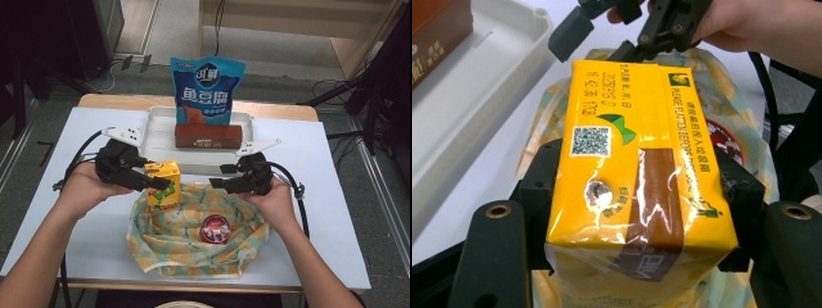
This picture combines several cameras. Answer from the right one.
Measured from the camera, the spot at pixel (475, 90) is twenty-nine centimetres away.
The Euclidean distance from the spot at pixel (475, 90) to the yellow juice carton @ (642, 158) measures twenty-seven centimetres.
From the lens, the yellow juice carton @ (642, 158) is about eight centimetres away.
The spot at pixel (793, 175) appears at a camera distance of forty-two centimetres.
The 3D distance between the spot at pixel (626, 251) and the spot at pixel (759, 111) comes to thirty-nine centimetres.
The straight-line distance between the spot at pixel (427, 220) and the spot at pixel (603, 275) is twenty centimetres.
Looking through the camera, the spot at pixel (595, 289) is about nine centimetres away.
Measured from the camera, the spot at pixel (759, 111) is forty centimetres away.
